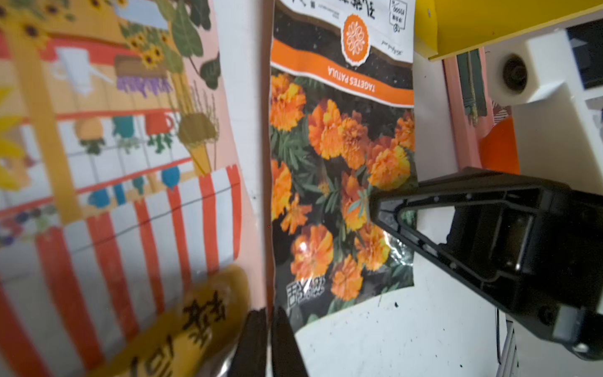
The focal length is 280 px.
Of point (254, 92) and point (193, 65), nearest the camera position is point (193, 65).
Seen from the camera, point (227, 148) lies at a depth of 4 inches.
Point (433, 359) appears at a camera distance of 10 inches.
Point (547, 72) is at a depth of 6 inches.
